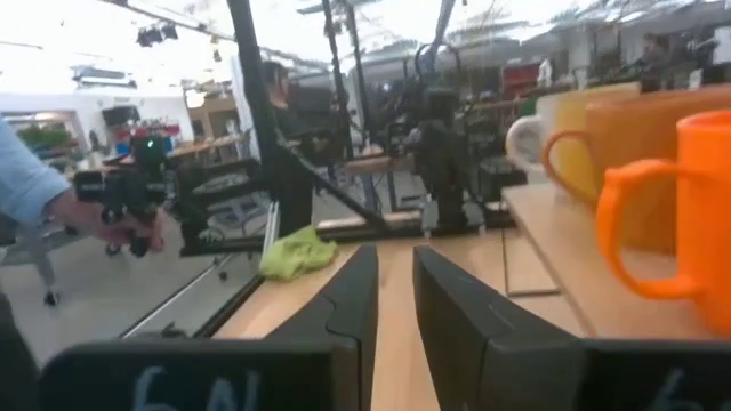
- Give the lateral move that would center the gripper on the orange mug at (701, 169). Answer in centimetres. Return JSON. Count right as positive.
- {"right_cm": 12.0}
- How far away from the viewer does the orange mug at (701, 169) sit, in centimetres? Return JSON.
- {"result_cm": 14.3}
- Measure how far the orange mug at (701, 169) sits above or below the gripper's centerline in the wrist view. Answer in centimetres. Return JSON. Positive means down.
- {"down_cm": -1.8}
